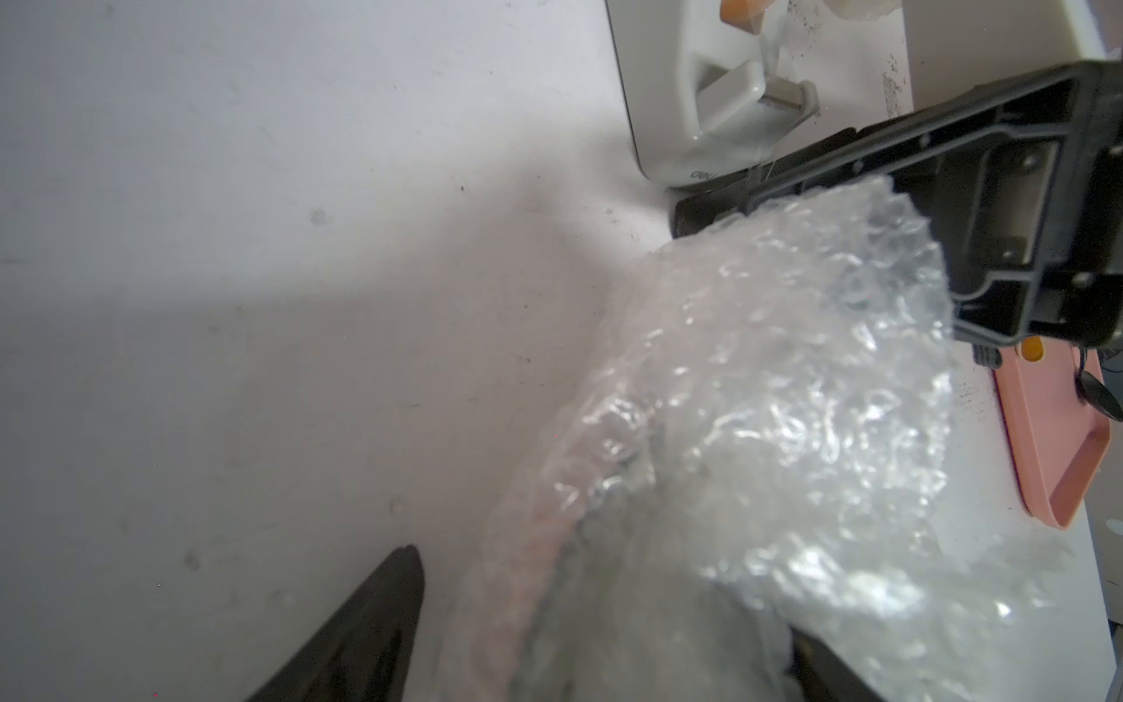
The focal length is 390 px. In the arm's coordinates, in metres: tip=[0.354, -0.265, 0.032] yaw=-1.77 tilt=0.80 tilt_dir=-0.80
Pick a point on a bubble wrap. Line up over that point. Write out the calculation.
Bubble wrap: at (699, 564)
Spot straight below the gripper: (524, 542)
Offset right in the image ~ 0.009 m
Offset up in the image ~ 0.009 m, after correcting for the viewing angle (in raw pixels, the point is below the landing spot)
Image right, in the arm's axes = (cos(yaw), sin(yaw)) = (cos(-1.77), sin(-1.77)) = (-0.198, -0.980)
Image up, in the arm's axes = (-sin(yaw), cos(yaw)) = (0.980, -0.198)
Move = offset right * image right + offset up * image up = 0.009 * (-0.198, -0.980) + 0.009 * (0.980, -0.198) = (0.007, -0.011) m
Target = tip + move = (0.354, -0.265) + (0.007, -0.011) = (0.361, -0.276) m
Length of the move = sqrt(0.007**2 + (-0.011)**2) = 0.013 m
Lined up already (within 0.02 m)? 0.013 < 0.02, so yes
